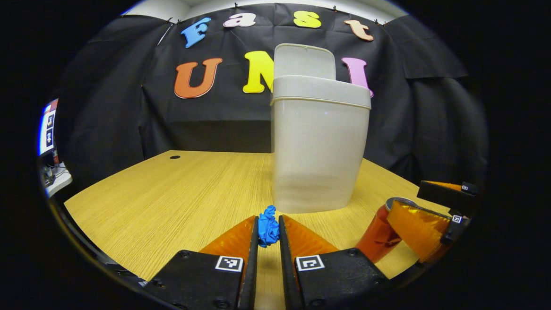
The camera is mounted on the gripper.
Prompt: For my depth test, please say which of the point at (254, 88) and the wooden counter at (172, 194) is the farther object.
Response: The point at (254, 88)

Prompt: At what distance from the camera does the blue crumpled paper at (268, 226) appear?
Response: 12 cm

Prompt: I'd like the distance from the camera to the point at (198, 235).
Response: 20 cm

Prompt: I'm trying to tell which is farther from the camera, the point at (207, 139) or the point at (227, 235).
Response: The point at (207, 139)

